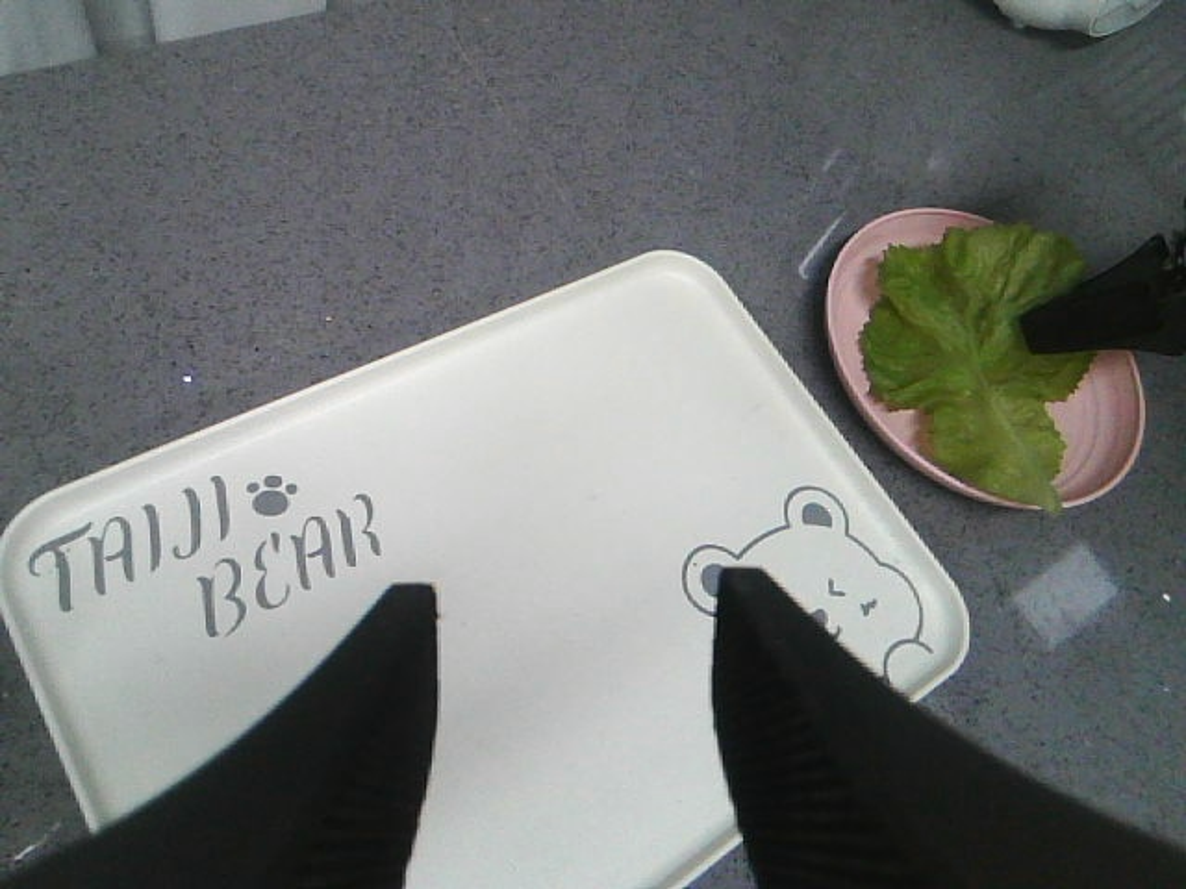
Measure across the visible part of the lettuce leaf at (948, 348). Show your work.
Actual span ≈ 12.1 cm
Edge pixels: (862, 330), (1081, 377)
Span in the image = √((1081 - 862)² + (377 - 330)²) = 224 px
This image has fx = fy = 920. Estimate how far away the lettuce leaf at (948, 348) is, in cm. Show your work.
Depth = focal length × actual span / span in the image = 920 × 12.1 / 224 = 49.7 cm
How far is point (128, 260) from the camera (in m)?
0.459
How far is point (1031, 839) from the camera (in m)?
0.063
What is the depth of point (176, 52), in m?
0.529
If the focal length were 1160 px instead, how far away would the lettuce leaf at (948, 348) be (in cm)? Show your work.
Depth = focal length × actual span / span in the image = 1160 × 12.1 / 224 = 62.7 cm
